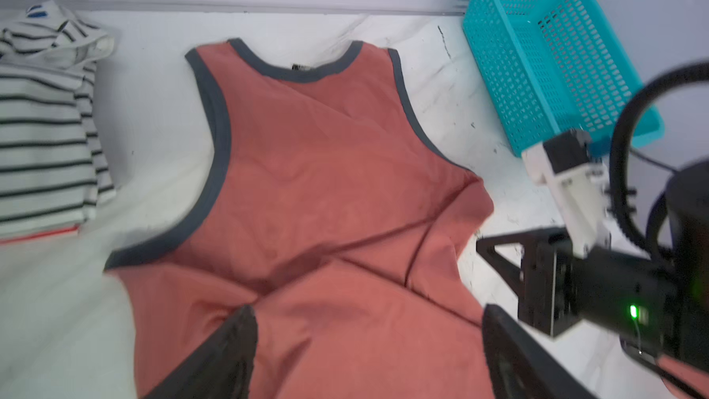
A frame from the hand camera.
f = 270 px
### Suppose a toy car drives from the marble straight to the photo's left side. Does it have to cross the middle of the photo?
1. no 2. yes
1

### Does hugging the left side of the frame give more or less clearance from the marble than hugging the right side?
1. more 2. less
2

